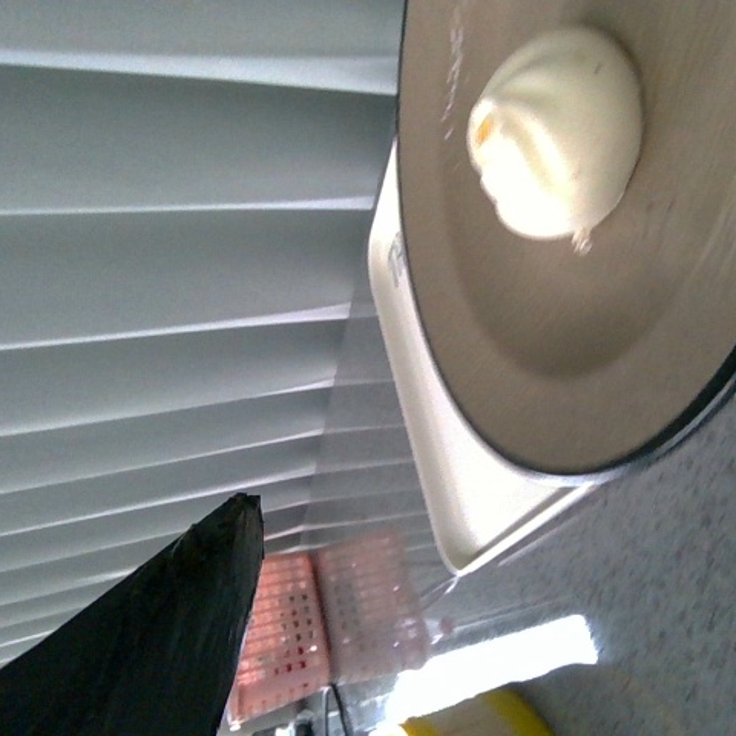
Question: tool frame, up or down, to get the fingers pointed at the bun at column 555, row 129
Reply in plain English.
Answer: To aim directly at the bun at column 555, row 129, the end effector must shift, in its own frame, up.

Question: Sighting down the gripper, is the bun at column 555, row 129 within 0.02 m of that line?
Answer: no

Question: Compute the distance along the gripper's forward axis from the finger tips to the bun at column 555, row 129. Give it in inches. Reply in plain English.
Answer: The remaining forward travel before the fingers are even with the bun at column 555, row 129 is 3.6 in.

